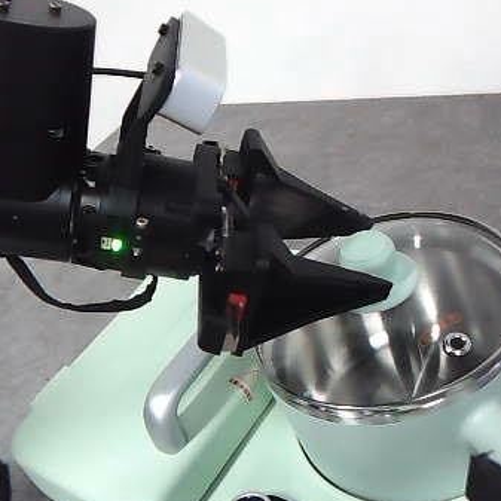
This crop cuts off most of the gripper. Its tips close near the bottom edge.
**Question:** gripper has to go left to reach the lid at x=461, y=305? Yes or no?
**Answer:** no

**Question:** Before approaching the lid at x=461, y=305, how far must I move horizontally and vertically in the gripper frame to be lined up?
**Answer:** 0.124 m to the right, 0.056 m down

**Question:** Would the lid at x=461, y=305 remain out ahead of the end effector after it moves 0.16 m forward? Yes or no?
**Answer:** yes

